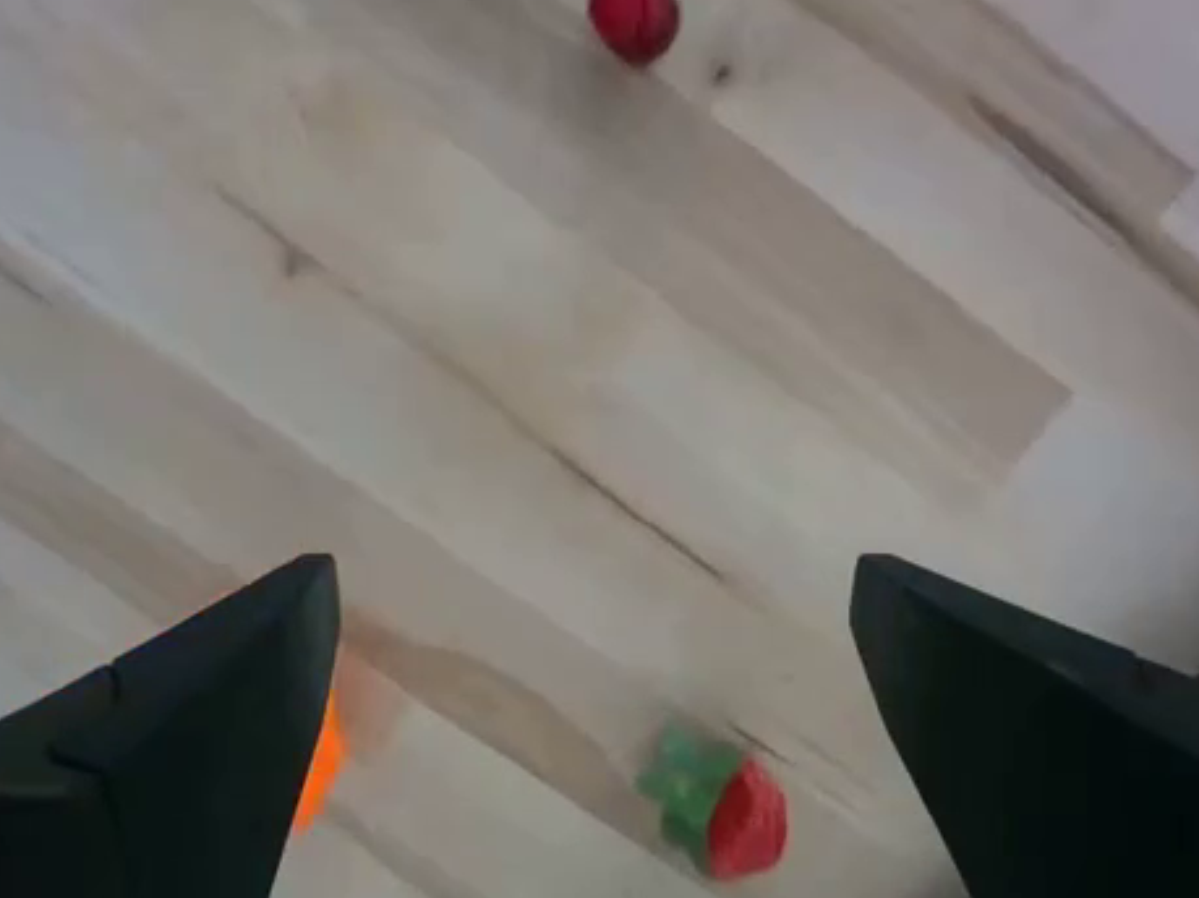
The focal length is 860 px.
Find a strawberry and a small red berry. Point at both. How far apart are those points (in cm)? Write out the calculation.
Strawberry: pixel (724, 813), depth ≈ 22.5 cm
Small red berry: pixel (636, 19), depth ≈ 19.5 cm
Offset in the image plane ≈ 19.7 cm
Depth offset = 22.5 - 19.5 = 3.0 cm
Total distance = √(offset in the image plane² + depth offset²) = √(19.7² + 3.0²) = 19.9 cm
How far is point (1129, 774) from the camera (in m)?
0.07
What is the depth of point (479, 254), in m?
0.22
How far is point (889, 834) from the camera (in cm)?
25.1
